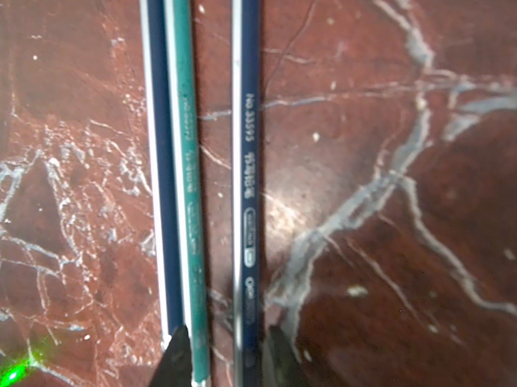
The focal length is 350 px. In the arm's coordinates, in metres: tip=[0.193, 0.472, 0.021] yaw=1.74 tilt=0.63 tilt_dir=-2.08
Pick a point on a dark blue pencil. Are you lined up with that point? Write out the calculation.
Dark blue pencil: at (247, 119)
Where the gripper would land if lowered vertically: (235, 335)
Error right in the image ≈ 0.004 m
Error up in the image ≈ 0.057 m
Image right, in the arm's axes = (cos(yaw), sin(yaw)) = (cos(1.74), sin(1.74)) = (-0.168, 0.986)
Image up, in the arm's axes = (-sin(yaw), cos(yaw)) = (-0.986, -0.168)
Move = error right × image right + error up × image up = 0.004 × (-0.168, 0.986) + 0.057 × (-0.986, -0.168) = (-0.057, -0.006) m
Goal = tip + move = (0.193, 0.472) + (-0.057, -0.006) = (0.136, 0.466) m
Distance to move = √((-0.057)² + (-0.006)²) = 0.057 m
Lined up (within 0.02 m)? 0.057 ≥ 0.02, so no
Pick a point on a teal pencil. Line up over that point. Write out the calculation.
Teal pencil: at (183, 119)
Where the gripper would land if lowered vertically: (235, 335)
Error right in the image ≈ -0.016 m
Error up in the image ≈ 0.057 m
Image right, in the arm's axes = (cos(yaw), sin(yaw)) = (cos(1.74), sin(1.74)) = (-0.168, 0.986)
Image up, in the arm's axes = (-sin(yaw), cos(yaw)) = (-0.986, -0.168)
Move = error right × image right + error up × image up = -0.016 × (-0.168, 0.986) + 0.057 × (-0.986, -0.168) = (-0.054, -0.025) m
Goal = tip + move = (0.193, 0.472) + (-0.054, -0.025) = (0.139, 0.447) m
Distance to move = √((-0.054)² + (-0.025)²) = 0.060 m
Lined up already (within 0.02 m)? 0.060 ≥ 0.02, so no
